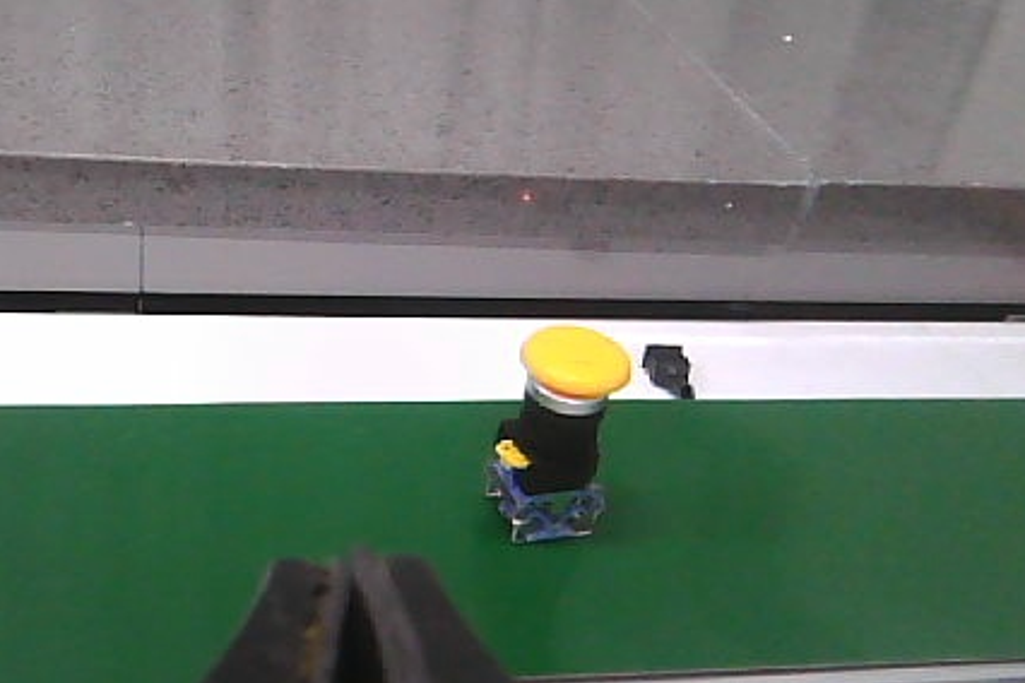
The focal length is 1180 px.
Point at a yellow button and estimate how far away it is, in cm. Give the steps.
Location: (571, 359)
Opposite edges: (523, 363), (629, 363)
Apparent span = 629 - 523 = 106 px
Real span: about 3.6 cm
Depth = focal length * real span / apparent span = 1180 * 3.6 / 106 = 40.1 cm
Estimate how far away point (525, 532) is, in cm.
42.6
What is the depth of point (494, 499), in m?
0.436
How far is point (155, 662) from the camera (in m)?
0.369
